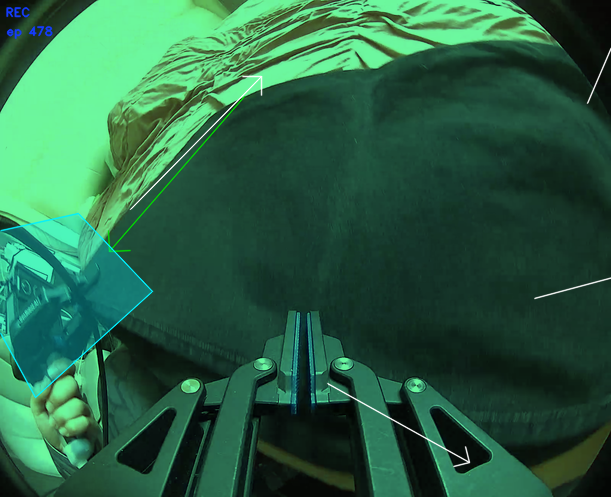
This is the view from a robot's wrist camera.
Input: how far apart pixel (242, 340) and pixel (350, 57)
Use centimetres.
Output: 48.2 centimetres
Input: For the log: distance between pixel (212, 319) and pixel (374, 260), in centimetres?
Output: 10.1 centimetres
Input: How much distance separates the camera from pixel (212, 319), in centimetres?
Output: 13.6 centimetres
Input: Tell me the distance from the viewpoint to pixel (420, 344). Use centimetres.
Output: 10.5 centimetres
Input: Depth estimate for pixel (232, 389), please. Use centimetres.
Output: 6.4 centimetres
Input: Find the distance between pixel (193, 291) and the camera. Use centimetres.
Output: 14.8 centimetres
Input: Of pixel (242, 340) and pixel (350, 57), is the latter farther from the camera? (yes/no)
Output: Yes
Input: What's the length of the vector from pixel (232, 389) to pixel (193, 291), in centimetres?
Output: 9.9 centimetres
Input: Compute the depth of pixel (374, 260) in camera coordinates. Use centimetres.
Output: 13.1 centimetres
